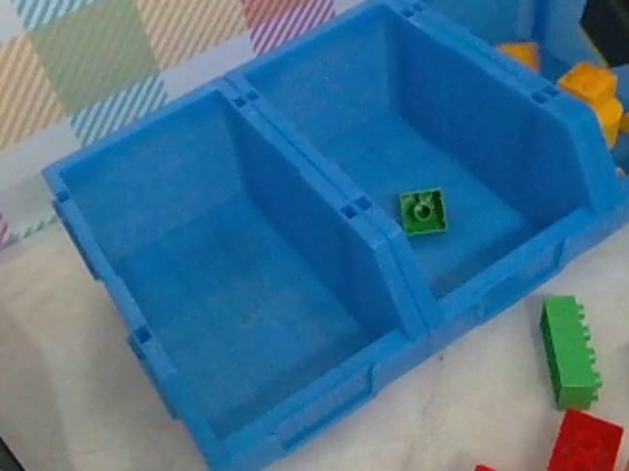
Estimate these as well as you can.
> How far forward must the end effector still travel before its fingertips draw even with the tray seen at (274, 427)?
approx. 25.9 cm
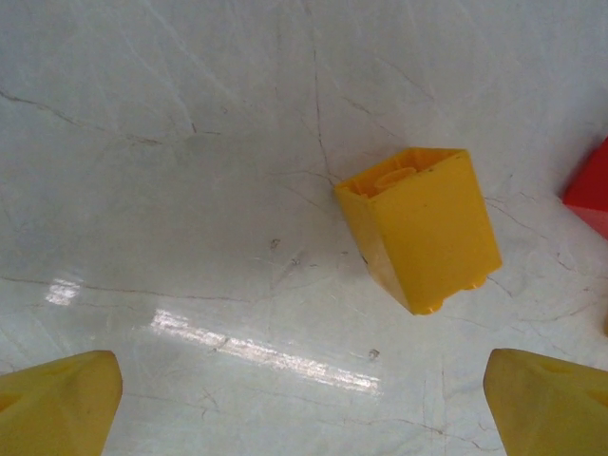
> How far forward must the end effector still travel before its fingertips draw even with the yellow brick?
approx. 2.4 cm
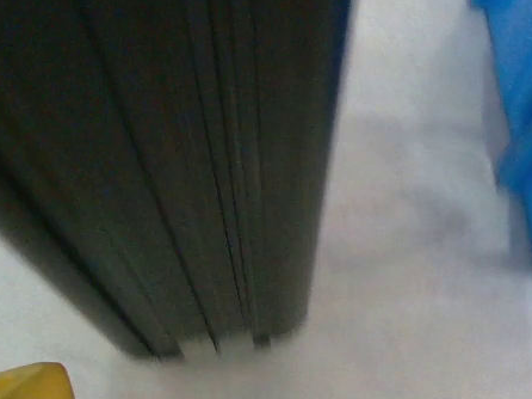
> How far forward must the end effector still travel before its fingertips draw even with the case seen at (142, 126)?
approx. 1.1 cm
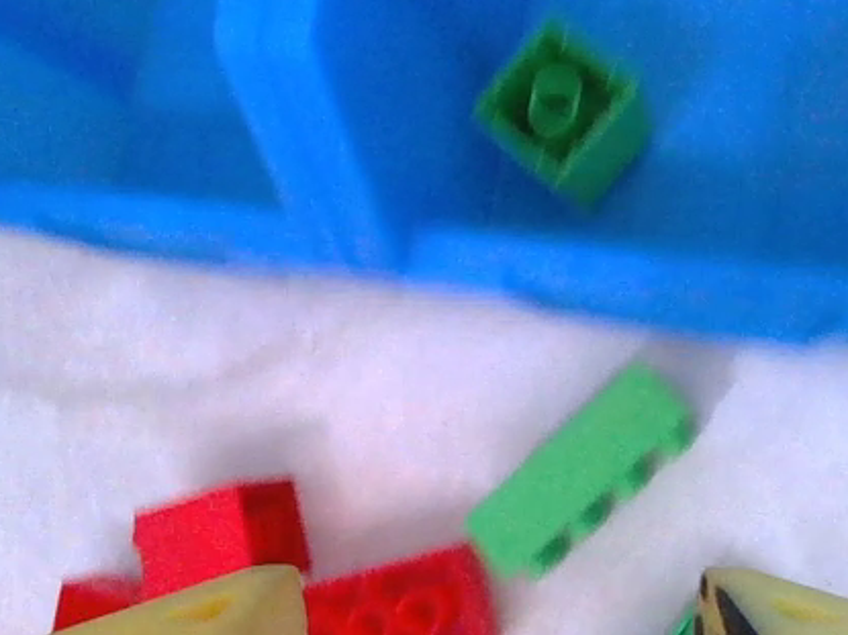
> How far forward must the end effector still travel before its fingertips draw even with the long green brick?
approx. 9.7 cm
